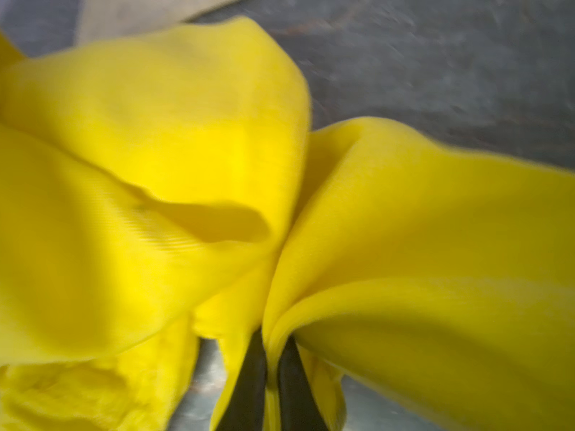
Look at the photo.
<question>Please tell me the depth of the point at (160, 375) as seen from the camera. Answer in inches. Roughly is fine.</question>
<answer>It's 6 inches away.</answer>
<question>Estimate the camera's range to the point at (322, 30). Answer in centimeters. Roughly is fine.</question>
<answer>Close to 19 centimeters.</answer>
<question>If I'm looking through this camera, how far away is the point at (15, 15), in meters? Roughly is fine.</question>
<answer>I'd estimate 0.30 meters.</answer>
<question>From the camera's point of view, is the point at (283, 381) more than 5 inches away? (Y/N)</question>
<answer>N</answer>
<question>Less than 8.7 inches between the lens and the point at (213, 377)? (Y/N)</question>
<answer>Y</answer>
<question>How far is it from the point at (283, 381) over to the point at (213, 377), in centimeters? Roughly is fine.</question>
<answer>Approximately 12 centimeters.</answer>
